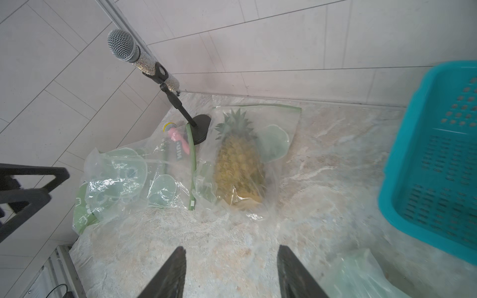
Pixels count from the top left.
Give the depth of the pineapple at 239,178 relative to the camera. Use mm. Seen from the camera, the pineapple at 239,178 lies at a depth of 309 millimeters.
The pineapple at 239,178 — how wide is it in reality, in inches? A grasp on the pineapple at 239,178 requires a jaw opening of about 3.6 inches.
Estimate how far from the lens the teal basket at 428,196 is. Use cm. Seen from the camera, the teal basket at 428,196 lies at a depth of 27.1 centimeters.
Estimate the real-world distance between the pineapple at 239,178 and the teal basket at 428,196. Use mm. Between the pineapple at 239,178 and the teal basket at 428,196, the distance is 309 millimeters.
